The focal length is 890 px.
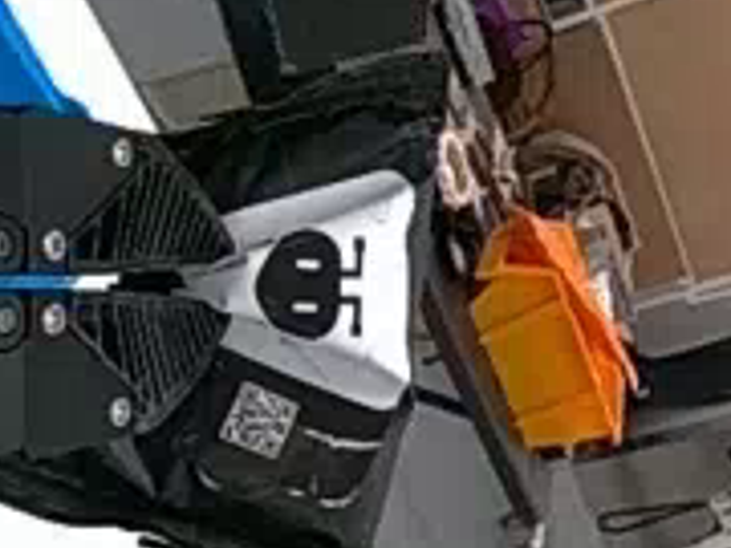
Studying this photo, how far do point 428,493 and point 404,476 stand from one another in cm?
17.2

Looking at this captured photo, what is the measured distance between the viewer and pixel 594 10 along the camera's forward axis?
3.145 m

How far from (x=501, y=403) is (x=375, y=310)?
117.9 cm

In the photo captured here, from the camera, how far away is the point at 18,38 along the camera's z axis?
49.7 centimetres

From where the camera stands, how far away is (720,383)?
4553 mm

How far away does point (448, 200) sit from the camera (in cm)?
127.9

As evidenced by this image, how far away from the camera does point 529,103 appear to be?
3.249 m

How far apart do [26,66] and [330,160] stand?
0.345 meters

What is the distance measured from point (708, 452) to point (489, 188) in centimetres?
357.9

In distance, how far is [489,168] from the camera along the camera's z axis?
5.101ft

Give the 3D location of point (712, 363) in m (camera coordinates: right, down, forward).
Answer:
(1.901, 0.491, 4.605)

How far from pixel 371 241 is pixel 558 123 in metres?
3.308

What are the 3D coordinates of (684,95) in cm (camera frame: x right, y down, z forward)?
(120.5, -67.9, 319.5)

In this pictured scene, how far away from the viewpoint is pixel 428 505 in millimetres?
2809

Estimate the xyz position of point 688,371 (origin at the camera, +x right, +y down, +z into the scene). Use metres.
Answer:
(1.772, 0.537, 4.637)

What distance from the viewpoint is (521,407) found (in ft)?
4.529

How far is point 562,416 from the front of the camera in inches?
53.50

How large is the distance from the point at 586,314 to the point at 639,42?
2164 mm
